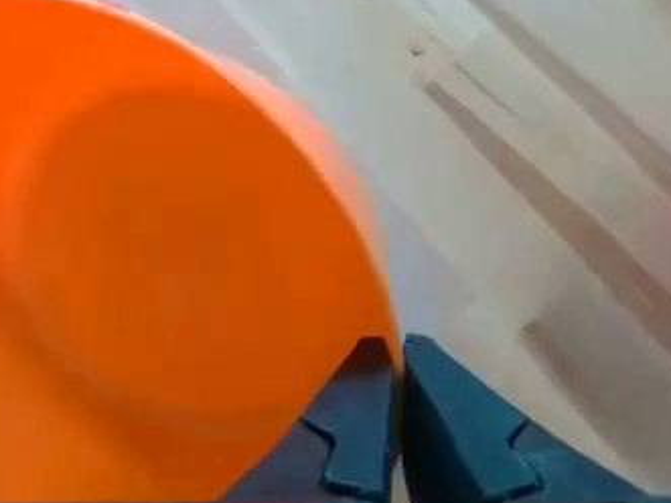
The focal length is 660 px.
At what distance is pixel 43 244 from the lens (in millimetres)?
151

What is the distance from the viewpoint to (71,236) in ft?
0.489

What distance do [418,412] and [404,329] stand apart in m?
0.218

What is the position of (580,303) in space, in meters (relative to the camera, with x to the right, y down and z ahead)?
(0.104, 0.022, 0.280)

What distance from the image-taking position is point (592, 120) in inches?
11.26

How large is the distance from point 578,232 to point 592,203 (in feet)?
0.044

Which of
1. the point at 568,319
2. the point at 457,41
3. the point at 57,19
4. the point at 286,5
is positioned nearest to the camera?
the point at 57,19

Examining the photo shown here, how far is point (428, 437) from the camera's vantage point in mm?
81

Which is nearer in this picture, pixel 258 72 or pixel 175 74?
pixel 175 74

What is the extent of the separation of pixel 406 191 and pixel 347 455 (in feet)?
0.813

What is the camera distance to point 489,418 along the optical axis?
7.6 centimetres

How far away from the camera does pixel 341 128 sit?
321 millimetres

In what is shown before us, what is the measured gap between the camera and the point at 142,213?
0.144 metres

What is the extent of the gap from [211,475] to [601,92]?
0.232 m

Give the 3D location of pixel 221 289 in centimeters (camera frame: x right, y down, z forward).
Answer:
(-2.5, 0.8, 14.5)

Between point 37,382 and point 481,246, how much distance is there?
197mm

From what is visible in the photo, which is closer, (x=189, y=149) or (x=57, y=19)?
(x=57, y=19)

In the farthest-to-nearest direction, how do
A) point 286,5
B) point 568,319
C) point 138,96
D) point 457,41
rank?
point 286,5 > point 457,41 > point 568,319 > point 138,96

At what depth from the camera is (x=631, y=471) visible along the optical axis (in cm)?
26.7

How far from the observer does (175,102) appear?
5.24 inches

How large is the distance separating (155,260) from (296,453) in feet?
0.294

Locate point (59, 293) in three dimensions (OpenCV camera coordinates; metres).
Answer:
(-0.064, 0.010, 0.154)

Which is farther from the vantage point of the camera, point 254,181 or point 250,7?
point 250,7
